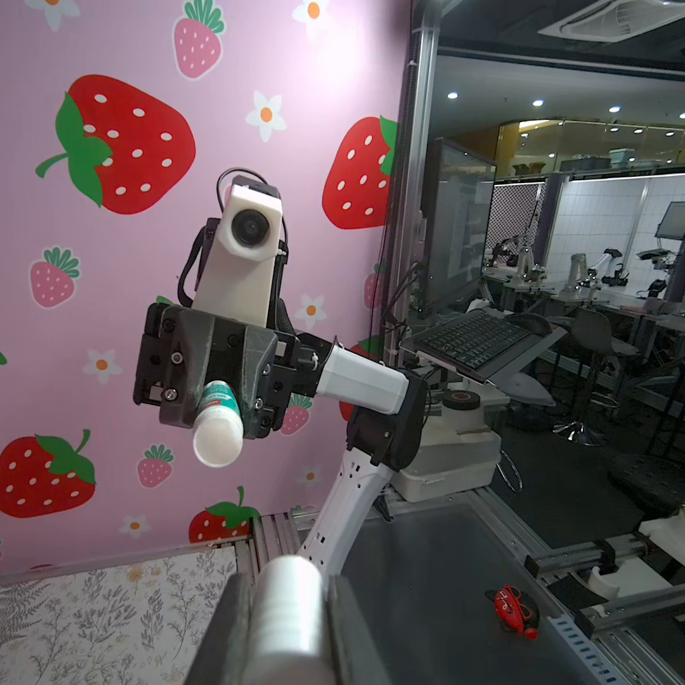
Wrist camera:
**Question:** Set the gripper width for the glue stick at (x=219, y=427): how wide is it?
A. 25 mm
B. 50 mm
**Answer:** A

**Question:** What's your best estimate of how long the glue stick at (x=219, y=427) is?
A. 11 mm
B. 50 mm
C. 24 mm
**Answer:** B

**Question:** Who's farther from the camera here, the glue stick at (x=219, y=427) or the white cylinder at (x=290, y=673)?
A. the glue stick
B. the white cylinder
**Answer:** A

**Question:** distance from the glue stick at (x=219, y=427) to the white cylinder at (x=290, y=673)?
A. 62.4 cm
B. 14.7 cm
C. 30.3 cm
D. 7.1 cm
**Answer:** B

